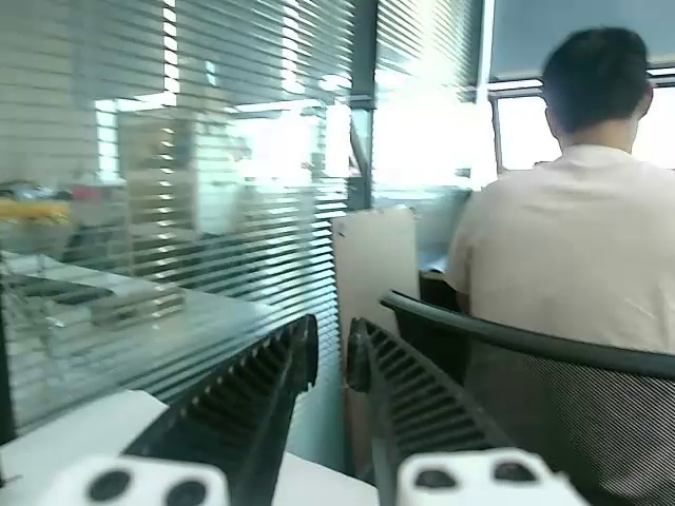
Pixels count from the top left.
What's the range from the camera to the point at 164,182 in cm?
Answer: 85.6
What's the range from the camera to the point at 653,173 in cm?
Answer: 76.0
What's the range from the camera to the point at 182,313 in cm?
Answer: 91.7
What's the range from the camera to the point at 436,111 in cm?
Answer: 172.5
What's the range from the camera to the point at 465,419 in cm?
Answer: 9.1
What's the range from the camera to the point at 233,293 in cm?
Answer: 101.1
